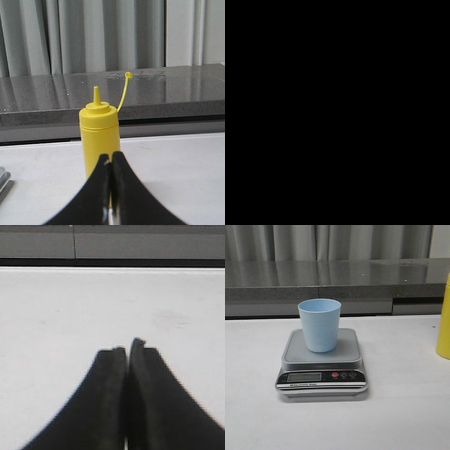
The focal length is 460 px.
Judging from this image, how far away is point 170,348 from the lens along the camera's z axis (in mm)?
444

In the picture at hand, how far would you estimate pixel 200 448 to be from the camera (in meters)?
0.08

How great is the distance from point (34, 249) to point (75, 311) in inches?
5.30

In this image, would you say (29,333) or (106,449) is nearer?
(106,449)

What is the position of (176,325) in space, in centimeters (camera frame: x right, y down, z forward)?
(6.6, -1.2, 47.7)

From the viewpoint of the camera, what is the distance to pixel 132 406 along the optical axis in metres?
0.12

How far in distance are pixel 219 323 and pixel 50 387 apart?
7.36 inches

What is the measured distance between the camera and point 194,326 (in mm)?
474

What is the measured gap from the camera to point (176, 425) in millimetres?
84

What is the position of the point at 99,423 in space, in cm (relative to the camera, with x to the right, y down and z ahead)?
(-0.2, 1.5, 8.6)

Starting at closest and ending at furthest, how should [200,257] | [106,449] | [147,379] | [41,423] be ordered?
[106,449], [147,379], [41,423], [200,257]

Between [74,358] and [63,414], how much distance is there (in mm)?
344

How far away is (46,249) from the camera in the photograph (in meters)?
0.59

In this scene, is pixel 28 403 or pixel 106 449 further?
pixel 28 403

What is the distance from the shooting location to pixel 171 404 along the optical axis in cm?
9.3

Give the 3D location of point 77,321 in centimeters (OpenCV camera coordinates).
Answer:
(-3.7, -1.6, 48.6)

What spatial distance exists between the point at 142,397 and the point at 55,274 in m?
0.50

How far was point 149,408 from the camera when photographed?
9.1 centimetres

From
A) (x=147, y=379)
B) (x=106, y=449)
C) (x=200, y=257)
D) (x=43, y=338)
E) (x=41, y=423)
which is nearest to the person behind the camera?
(x=106, y=449)

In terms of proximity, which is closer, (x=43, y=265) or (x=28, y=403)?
(x=28, y=403)

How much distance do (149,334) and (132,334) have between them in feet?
0.06

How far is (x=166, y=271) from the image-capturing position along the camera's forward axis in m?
0.58

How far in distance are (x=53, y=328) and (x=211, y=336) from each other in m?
0.16
